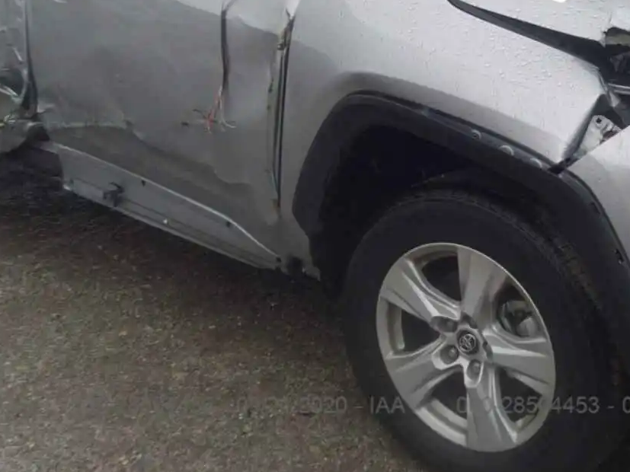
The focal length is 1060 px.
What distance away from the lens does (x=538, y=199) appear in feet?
7.54

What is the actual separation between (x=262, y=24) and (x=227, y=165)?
1.43 ft

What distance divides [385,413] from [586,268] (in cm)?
83

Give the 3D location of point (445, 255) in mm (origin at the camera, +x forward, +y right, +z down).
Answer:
(2569, 315, 47)

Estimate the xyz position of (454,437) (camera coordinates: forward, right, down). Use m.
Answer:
(2.72, 0.35, 0.51)

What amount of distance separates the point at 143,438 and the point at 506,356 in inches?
43.7

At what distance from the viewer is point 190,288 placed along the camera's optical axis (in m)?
3.88

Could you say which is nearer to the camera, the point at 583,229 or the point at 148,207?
the point at 583,229

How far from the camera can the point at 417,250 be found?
258 centimetres

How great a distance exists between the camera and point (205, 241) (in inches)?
126

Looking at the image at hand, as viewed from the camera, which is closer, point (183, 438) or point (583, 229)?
point (583, 229)

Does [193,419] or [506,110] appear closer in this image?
[506,110]

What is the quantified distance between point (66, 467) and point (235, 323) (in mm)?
845

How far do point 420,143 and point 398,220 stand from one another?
0.20 meters

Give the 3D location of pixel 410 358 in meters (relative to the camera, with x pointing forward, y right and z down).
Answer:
(2.76, 0.25, 0.31)

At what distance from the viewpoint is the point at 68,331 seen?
3633 millimetres

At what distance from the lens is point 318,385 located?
327cm

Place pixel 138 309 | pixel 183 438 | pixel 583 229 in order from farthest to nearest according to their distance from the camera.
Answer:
pixel 138 309 > pixel 183 438 > pixel 583 229

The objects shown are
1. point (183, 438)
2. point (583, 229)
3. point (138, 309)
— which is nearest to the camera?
point (583, 229)

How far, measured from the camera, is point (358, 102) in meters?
2.54

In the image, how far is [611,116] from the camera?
217 cm

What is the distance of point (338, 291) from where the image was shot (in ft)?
9.73

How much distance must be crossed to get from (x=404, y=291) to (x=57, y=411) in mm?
1141
